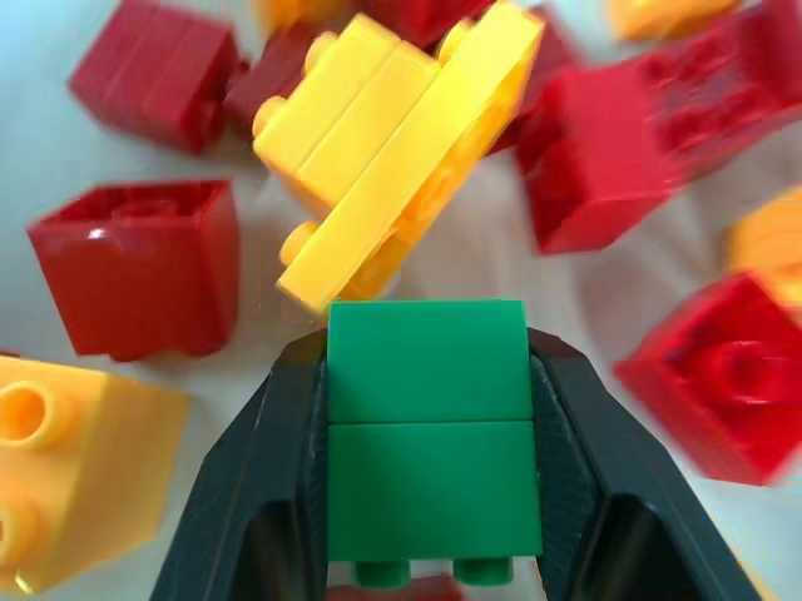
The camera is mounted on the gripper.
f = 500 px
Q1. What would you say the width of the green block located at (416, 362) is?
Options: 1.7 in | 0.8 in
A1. 0.8 in

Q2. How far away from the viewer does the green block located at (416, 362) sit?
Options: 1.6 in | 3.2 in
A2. 3.2 in

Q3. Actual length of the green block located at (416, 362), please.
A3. 1.3 in.

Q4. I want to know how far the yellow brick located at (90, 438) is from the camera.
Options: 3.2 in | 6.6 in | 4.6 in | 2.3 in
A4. 3.2 in

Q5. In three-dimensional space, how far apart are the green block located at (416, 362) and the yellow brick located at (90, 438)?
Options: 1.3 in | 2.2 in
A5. 2.2 in

